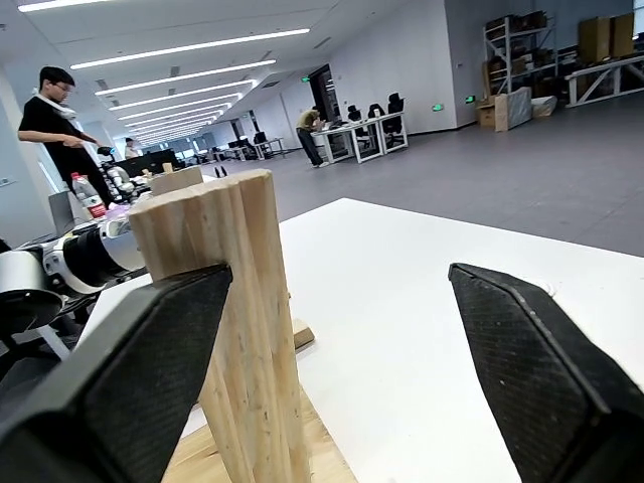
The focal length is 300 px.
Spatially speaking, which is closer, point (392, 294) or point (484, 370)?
point (484, 370)

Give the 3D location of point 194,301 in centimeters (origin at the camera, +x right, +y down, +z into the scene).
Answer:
(-3.6, 1.2, 7.9)

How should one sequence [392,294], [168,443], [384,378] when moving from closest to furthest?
[168,443], [384,378], [392,294]

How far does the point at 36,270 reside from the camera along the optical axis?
0.306 meters

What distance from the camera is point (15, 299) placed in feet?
0.935

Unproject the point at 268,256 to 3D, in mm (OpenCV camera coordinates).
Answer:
(-26, 0, 118)

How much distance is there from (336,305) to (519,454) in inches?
14.72

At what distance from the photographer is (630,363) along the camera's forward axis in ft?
0.801

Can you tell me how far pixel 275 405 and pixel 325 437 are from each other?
12.4cm

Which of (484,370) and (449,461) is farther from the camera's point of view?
(449,461)

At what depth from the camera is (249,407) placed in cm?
13.2

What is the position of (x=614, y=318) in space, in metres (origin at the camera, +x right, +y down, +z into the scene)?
(0.265, 0.059, 0.288)

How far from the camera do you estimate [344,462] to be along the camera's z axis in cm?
22.1

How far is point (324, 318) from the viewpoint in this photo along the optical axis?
0.418m

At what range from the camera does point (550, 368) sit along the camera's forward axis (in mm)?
57

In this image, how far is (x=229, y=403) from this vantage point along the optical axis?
0.129 metres

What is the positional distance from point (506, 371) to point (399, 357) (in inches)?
10.36

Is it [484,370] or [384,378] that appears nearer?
[484,370]

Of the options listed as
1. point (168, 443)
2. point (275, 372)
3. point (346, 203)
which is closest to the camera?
point (168, 443)

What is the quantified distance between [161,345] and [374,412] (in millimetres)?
249

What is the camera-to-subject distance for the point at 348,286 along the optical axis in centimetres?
47.7

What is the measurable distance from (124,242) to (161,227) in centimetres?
25.9
